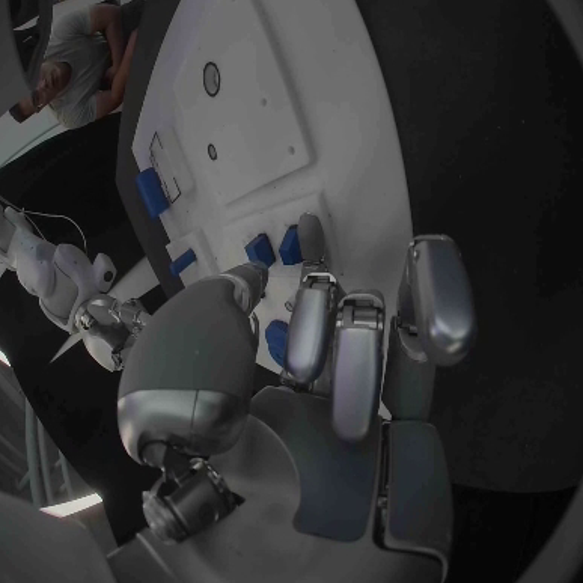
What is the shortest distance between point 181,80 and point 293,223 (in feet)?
0.483

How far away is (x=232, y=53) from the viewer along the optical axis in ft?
0.302

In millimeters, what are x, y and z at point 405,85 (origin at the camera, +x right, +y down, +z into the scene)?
(61, -82, 73)

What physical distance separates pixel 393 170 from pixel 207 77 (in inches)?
5.62

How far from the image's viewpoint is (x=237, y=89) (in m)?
0.106

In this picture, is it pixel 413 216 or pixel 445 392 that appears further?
pixel 445 392

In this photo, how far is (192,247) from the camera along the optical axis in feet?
0.803

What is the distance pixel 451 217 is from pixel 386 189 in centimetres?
4.1

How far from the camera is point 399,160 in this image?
89mm

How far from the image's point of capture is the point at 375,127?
8.7 cm

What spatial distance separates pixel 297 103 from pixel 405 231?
0.087 metres

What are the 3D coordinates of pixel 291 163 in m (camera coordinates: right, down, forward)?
(0.001, -0.063, 0.116)

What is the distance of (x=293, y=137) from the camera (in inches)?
4.20

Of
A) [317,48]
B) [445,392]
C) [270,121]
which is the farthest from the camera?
[445,392]

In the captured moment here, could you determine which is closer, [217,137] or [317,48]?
[317,48]

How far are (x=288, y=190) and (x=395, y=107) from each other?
0.082m

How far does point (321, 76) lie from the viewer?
86 millimetres

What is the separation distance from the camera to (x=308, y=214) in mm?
123

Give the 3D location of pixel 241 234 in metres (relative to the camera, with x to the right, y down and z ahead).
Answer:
(-0.045, -0.042, 0.178)

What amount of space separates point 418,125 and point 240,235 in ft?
0.507

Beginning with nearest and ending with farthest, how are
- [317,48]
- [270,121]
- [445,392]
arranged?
[317,48]
[270,121]
[445,392]

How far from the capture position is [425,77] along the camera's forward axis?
0.216 ft

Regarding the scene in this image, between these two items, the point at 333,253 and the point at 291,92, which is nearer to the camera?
the point at 291,92
